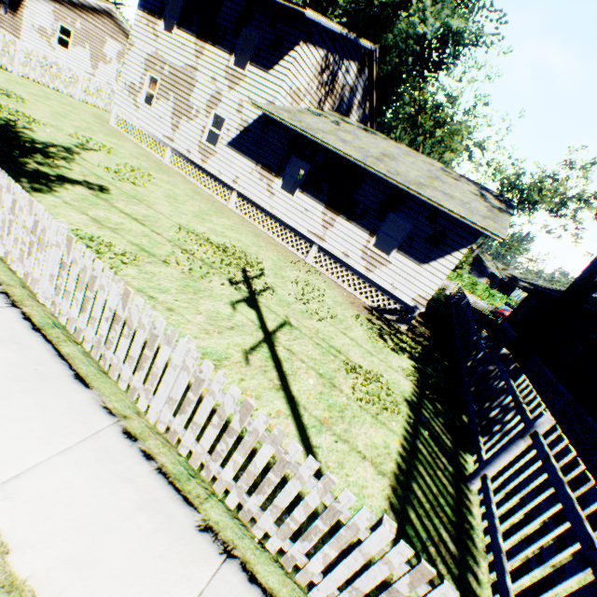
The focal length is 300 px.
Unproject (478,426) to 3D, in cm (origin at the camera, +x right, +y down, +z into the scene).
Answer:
(424, 301, 701)

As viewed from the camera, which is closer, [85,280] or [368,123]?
[85,280]

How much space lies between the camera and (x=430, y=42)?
92.9 feet

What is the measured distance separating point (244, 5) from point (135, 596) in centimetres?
1855

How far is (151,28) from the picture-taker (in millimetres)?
15367

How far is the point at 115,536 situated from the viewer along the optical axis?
2514 millimetres

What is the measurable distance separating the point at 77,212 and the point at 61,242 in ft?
13.4

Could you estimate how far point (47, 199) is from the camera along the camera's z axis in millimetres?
6855

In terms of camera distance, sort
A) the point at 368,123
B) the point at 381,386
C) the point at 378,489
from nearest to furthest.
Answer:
the point at 378,489 < the point at 381,386 < the point at 368,123

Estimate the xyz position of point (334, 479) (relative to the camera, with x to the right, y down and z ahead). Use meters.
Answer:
(0.31, 1.57, 2.59)

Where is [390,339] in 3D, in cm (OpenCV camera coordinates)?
(322, 142, 1045)

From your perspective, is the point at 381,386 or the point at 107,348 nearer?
the point at 107,348

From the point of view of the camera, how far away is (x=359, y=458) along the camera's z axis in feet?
15.9

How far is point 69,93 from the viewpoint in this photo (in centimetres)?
1858

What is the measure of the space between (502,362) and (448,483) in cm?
429

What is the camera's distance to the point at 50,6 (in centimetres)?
2202

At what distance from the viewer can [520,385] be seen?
21.5 ft

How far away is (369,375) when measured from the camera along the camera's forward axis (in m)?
7.41

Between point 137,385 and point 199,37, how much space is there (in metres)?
17.4

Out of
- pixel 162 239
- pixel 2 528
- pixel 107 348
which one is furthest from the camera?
pixel 162 239

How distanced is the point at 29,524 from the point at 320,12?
34.1m

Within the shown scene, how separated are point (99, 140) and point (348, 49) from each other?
1270 centimetres

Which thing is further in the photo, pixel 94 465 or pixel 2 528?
pixel 94 465
